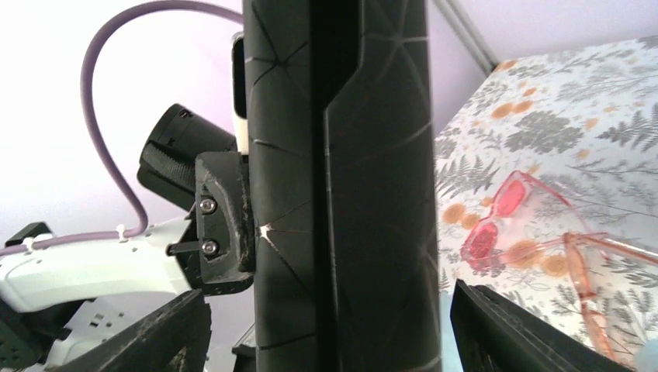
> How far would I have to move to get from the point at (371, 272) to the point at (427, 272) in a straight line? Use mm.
16mm
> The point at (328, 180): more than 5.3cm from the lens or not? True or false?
True
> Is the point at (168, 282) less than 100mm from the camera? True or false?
False
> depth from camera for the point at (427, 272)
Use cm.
9cm
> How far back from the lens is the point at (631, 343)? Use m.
0.29m
